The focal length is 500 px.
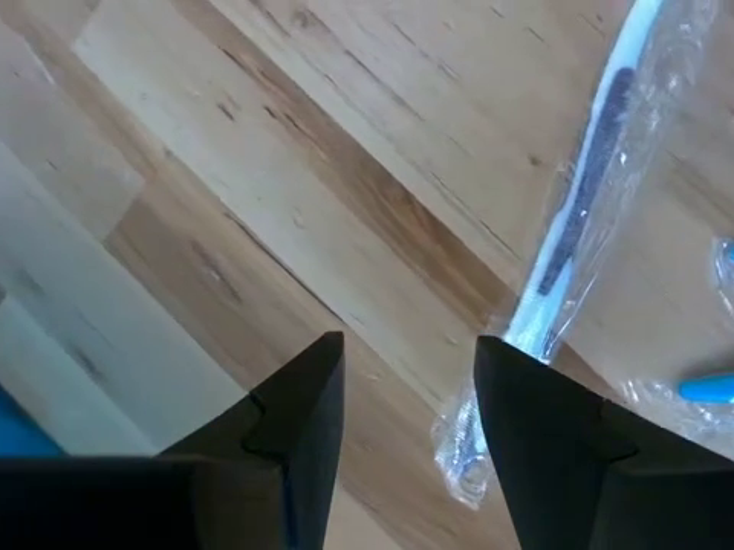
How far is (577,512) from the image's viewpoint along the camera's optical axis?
0.065 m

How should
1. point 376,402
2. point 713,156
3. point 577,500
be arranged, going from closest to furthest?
1. point 577,500
2. point 713,156
3. point 376,402

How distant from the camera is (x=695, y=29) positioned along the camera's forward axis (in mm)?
123

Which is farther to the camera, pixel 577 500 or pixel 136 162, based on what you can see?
pixel 136 162

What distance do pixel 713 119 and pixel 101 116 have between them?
182 millimetres

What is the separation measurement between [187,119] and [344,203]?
0.059 m

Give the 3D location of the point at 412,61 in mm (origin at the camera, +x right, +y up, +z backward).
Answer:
(13, 60, -140)

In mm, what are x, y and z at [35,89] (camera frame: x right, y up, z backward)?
(-114, 64, -170)

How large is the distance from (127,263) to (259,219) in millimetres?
53

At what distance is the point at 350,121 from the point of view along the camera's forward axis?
146 mm

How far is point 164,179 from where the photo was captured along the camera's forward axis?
0.164 meters

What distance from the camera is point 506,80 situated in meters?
0.135

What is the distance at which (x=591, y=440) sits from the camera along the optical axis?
0.205ft

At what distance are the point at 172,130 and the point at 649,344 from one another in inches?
6.22

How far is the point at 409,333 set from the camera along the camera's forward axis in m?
0.152

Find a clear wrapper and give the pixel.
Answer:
(581, 229)

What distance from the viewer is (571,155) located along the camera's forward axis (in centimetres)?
13.4
